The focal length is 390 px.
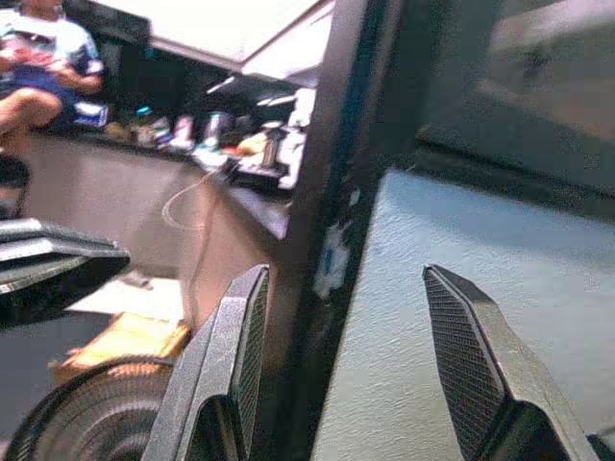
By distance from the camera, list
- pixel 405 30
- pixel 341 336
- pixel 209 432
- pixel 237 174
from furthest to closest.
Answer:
pixel 237 174, pixel 341 336, pixel 405 30, pixel 209 432

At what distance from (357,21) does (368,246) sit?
178 mm

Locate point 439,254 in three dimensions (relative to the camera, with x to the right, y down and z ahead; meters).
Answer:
(0.123, 0.029, 0.362)

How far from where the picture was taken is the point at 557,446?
0.206 ft

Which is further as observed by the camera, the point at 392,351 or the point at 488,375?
the point at 392,351

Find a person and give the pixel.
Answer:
[43,58]

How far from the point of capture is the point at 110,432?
557 millimetres

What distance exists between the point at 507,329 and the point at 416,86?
253 millimetres

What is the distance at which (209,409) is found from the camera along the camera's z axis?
66 mm

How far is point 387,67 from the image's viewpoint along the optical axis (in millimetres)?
286

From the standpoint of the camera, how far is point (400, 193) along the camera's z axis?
12.81 inches

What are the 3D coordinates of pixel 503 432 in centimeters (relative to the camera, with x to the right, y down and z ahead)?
(3.5, 3.7, 6.9)

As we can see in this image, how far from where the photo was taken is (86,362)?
121.8cm

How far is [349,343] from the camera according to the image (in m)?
0.354

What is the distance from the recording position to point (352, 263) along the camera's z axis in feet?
1.106

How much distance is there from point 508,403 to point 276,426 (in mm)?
388

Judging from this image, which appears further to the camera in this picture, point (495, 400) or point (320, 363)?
point (320, 363)

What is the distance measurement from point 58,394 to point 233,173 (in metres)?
0.767
